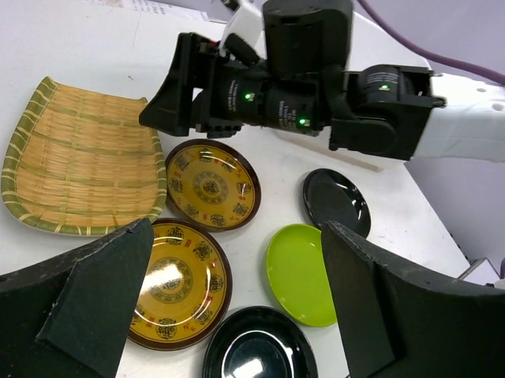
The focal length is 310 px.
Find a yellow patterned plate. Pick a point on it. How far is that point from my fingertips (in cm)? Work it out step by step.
Where the fingertips would meet: pixel (235, 226), depth ≈ 14.9 cm
Yellow patterned plate: pixel (185, 297), depth ≈ 36.5 cm
Ahead = object depth - fingertip depth = 36.5 - 14.9 = 21.6 cm
Right of the fingertips ≈ -6.7 cm
Down from the fingertips ≈ 10.8 cm
Straight-line distance = √(ahead² + right² + down²) = √(21.6² + (-6.7)² + 10.8²) = 25.1 cm
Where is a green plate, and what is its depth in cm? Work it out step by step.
Position in the image: (295, 263)
Edge pixels: (288, 225), (307, 324)
Apparent size = √((307 - 288)² + (324 - 225)²) = 101 px
Real size ≈ 14.1 cm
Distance = focal length · real size / apparent size = 310 · 14.1 / 101 = 43.3 cm
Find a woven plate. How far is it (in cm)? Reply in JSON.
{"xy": [83, 172], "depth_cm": 37.0}
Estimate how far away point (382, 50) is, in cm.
67.3
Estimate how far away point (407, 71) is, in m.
0.274
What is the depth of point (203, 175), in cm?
46.1
